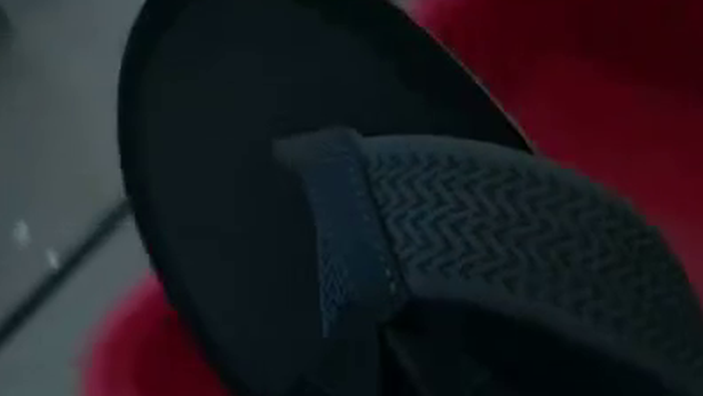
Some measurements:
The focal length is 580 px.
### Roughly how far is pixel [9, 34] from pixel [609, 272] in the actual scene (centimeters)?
258.8

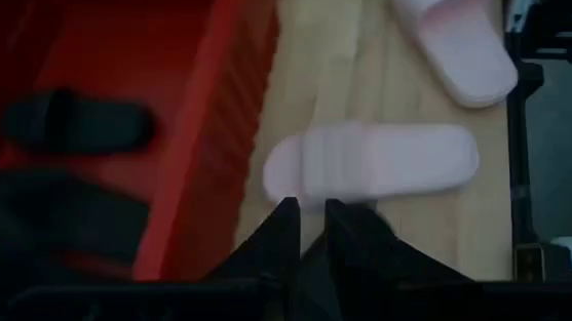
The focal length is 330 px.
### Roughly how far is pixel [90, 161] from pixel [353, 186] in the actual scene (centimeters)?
36.9

